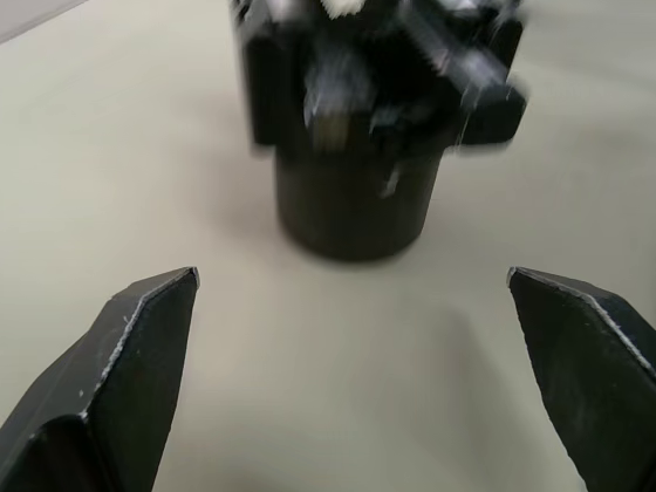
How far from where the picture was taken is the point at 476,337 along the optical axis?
112 mm

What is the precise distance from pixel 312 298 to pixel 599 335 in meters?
0.07

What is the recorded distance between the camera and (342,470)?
9.1cm

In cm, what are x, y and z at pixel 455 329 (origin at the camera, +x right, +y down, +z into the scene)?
(3.2, 2.1, 11.5)

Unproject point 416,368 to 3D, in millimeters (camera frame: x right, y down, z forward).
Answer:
(21, 29, 109)

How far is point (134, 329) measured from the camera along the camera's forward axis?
0.07 meters

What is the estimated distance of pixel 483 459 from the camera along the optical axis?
0.300ft

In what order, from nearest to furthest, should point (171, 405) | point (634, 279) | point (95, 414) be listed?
point (95, 414), point (171, 405), point (634, 279)

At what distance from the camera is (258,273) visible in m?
0.13

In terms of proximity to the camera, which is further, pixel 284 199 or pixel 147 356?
pixel 284 199

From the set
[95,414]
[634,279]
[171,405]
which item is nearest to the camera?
[95,414]

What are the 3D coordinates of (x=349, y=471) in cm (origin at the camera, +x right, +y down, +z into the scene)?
(0.4, 4.6, 9.1)

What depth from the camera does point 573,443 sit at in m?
0.08

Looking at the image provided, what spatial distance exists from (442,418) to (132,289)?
0.227 ft

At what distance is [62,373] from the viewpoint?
61 millimetres

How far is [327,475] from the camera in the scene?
0.296 feet

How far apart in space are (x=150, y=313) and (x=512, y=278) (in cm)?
7.4

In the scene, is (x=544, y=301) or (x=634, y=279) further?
(x=634, y=279)

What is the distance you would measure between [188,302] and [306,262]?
0.152ft

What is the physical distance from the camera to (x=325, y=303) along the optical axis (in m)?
0.12

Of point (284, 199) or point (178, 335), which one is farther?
point (284, 199)

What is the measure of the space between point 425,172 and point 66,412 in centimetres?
9.4
